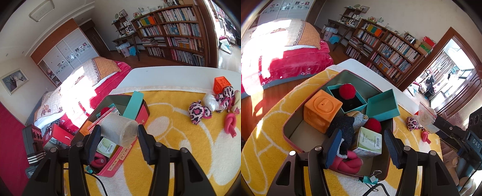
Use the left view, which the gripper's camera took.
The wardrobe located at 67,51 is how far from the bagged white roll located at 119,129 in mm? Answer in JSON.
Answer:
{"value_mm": 4079}
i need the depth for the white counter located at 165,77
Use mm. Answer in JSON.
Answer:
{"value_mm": 368}
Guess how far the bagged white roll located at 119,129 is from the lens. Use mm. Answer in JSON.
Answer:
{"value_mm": 101}
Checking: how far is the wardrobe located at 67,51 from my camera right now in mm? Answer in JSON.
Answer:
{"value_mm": 2904}
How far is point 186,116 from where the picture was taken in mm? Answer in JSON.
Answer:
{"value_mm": 206}
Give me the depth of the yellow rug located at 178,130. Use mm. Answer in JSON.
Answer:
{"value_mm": 194}
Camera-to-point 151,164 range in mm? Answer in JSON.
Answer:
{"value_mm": 62}
